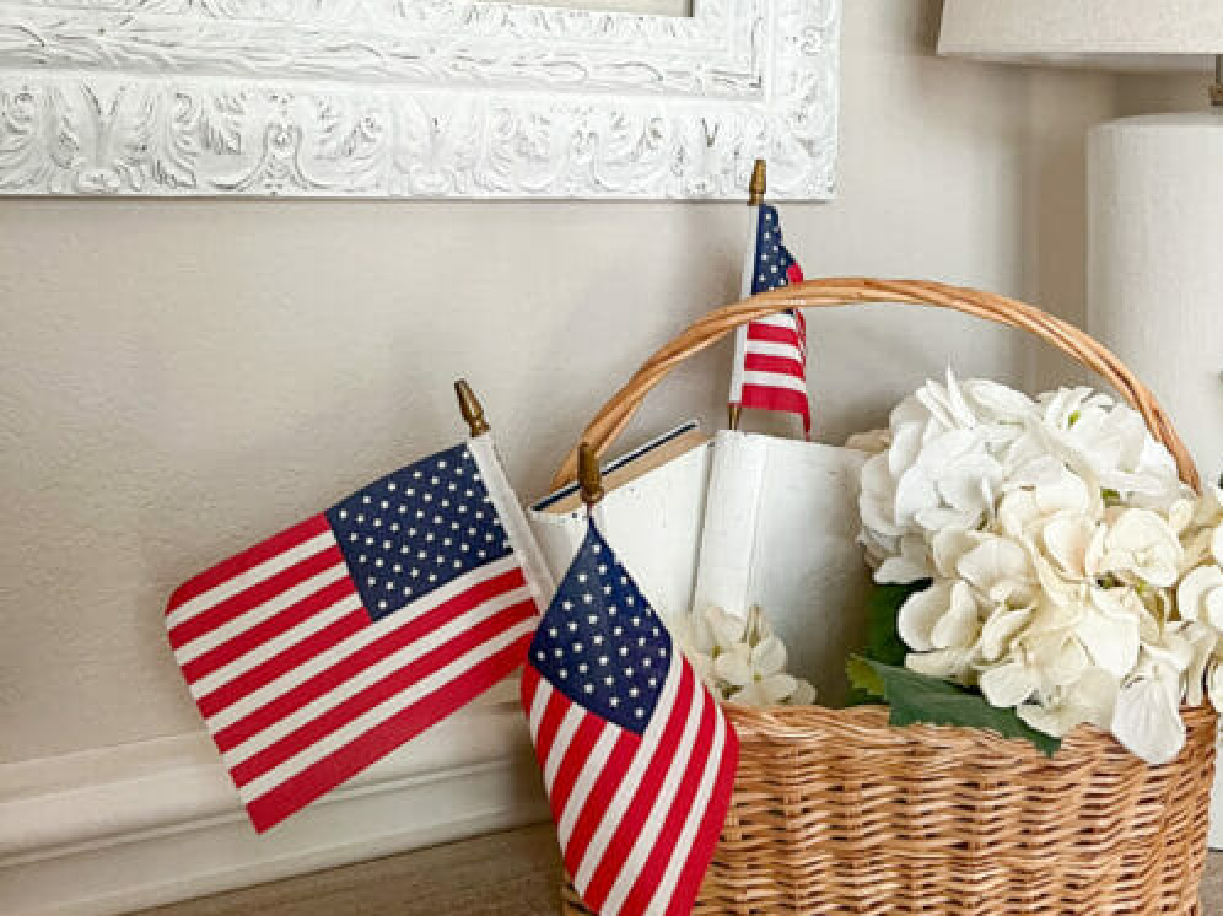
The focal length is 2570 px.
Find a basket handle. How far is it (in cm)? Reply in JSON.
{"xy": [858, 298], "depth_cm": 97.1}
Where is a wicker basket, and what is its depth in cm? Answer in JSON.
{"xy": [934, 799], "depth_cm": 90.8}
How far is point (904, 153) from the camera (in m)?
1.221
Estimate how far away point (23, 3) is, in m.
0.965
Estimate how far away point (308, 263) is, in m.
1.040
